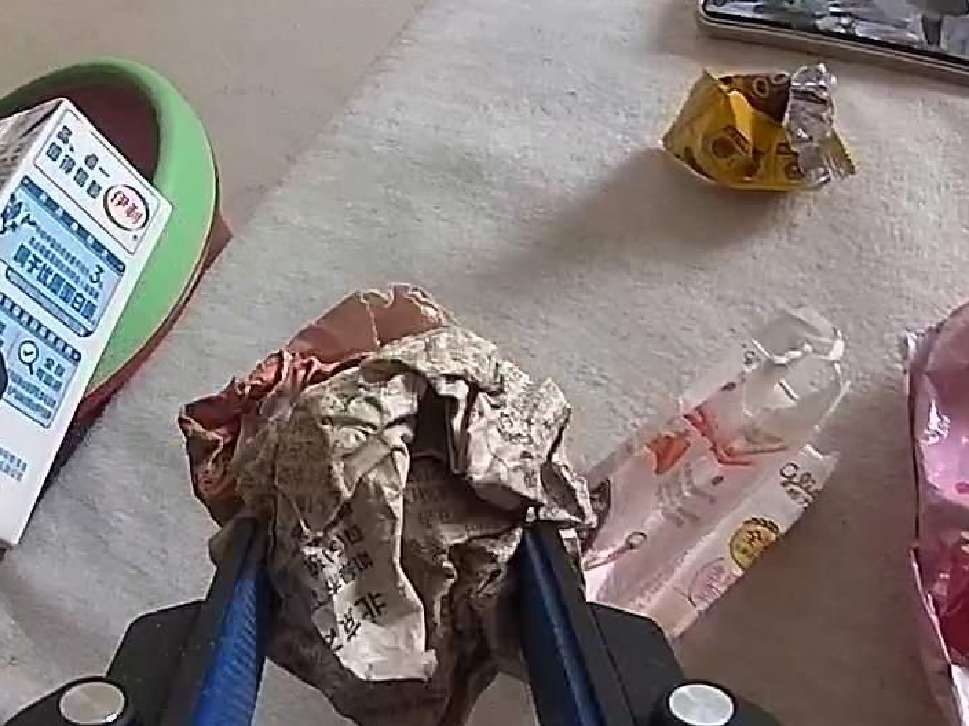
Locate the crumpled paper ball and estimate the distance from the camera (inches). (403, 514), 4.1 inches
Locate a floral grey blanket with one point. There isn't a floral grey blanket in this view.
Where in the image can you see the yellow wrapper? (754, 129)
